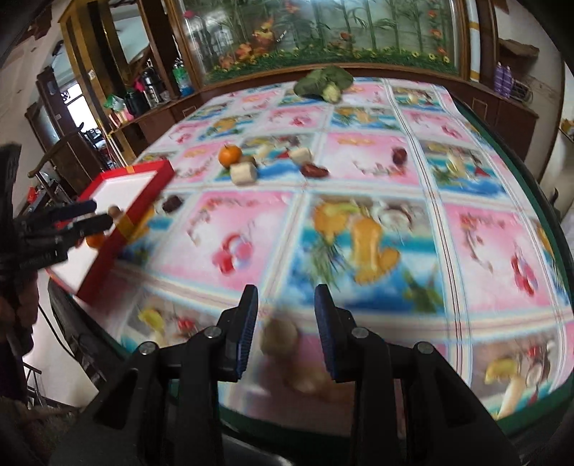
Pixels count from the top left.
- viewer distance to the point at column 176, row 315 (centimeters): 16.5
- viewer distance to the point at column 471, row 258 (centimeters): 14.2
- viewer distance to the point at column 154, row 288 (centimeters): 18.9
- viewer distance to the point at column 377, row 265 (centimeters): 16.2
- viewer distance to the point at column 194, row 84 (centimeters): 119.8
